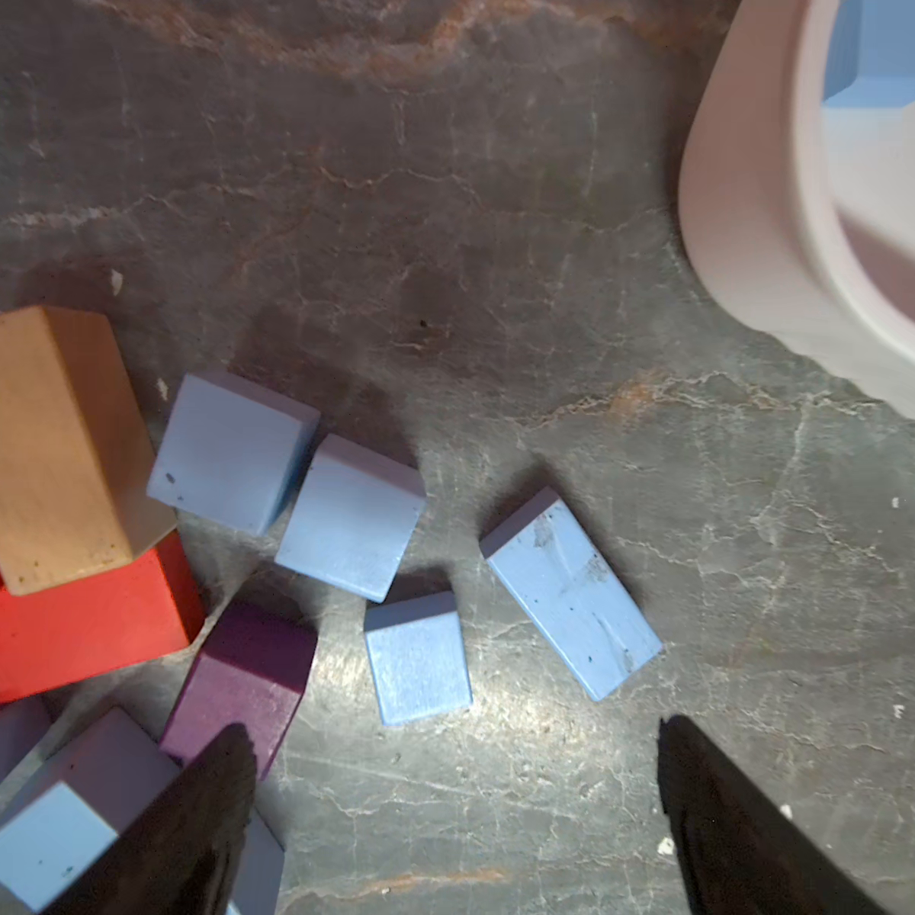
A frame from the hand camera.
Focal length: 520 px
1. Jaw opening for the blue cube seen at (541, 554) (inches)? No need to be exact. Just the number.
1
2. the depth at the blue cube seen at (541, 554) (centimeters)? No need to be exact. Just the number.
15
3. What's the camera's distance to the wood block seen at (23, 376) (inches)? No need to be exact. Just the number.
5
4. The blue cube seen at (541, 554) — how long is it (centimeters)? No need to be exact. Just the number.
6
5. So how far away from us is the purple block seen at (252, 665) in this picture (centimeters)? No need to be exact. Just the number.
14
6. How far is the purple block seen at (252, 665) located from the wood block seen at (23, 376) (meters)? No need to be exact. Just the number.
0.08
